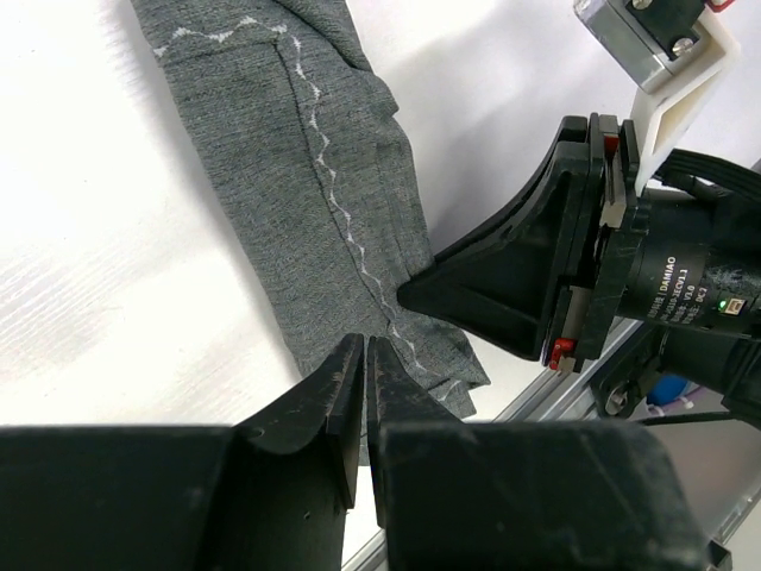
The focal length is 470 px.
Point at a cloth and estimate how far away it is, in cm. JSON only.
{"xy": [287, 112], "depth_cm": 17.5}
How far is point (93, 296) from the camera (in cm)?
18.6
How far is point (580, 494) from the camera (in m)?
0.031
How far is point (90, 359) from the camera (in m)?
0.192
